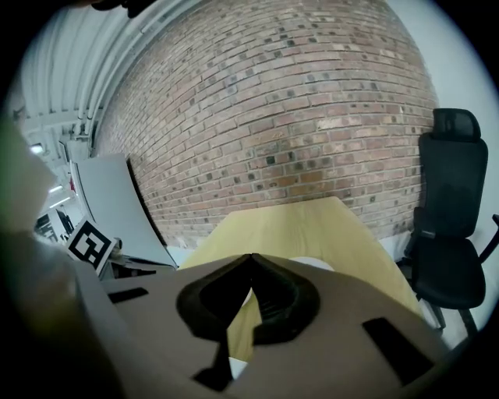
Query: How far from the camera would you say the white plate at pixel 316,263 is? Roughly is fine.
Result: around 23 cm
